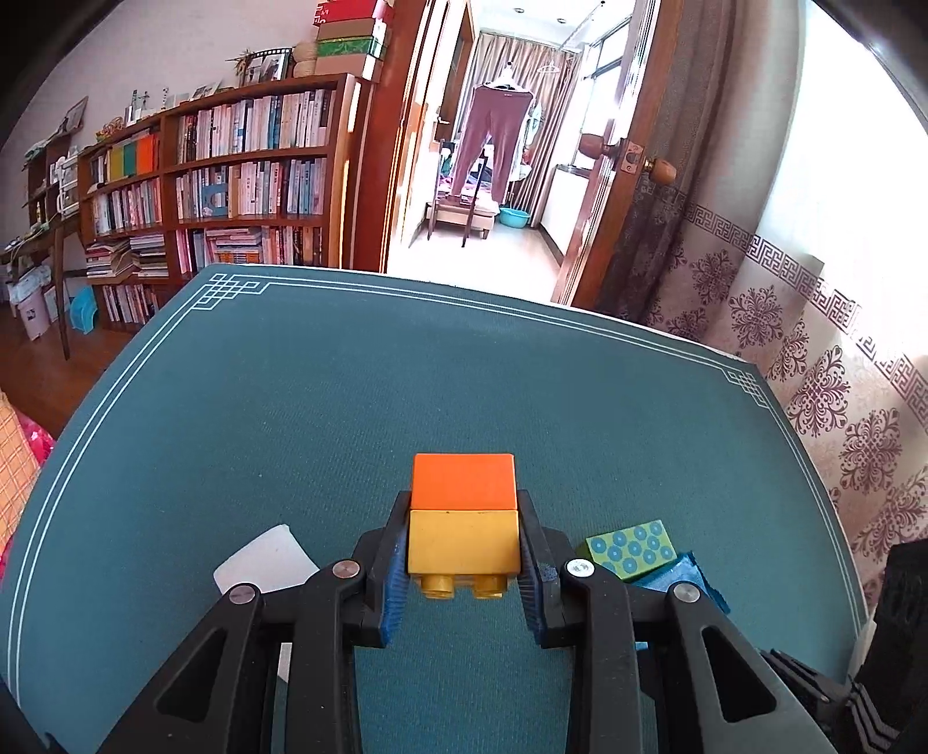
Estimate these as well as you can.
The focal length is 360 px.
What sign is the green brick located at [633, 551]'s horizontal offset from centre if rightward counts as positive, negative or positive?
positive
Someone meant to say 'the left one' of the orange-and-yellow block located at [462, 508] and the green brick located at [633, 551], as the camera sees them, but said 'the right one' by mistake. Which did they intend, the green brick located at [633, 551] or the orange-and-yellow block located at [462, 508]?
the orange-and-yellow block
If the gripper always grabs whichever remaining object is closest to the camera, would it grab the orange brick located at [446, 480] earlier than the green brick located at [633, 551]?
yes
